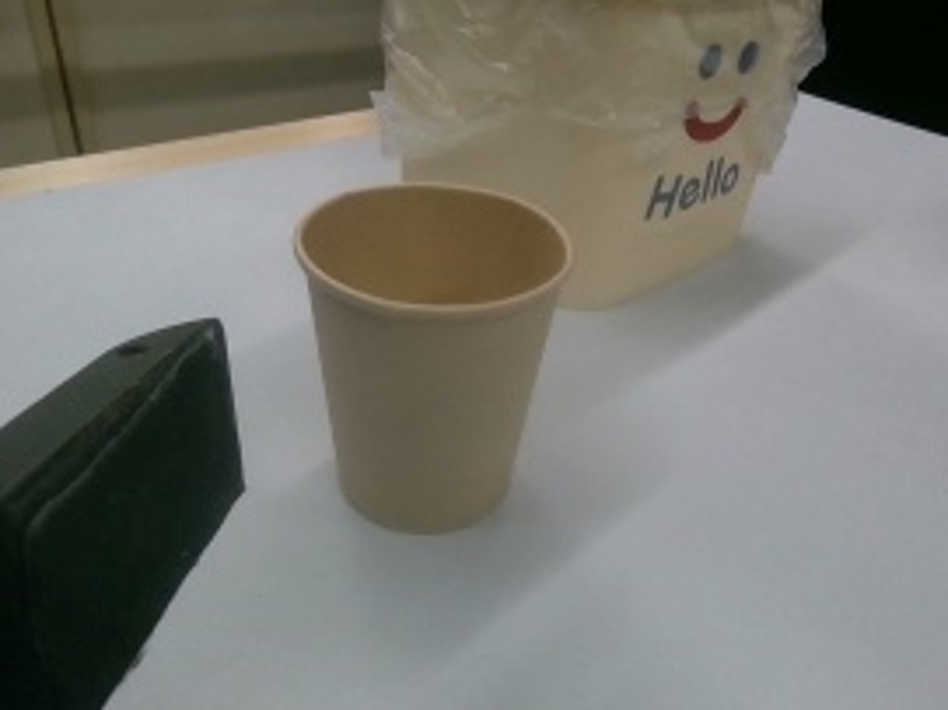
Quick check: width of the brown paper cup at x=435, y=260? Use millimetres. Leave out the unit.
55

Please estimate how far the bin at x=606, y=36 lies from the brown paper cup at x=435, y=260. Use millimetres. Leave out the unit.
101

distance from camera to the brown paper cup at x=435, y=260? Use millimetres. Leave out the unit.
240

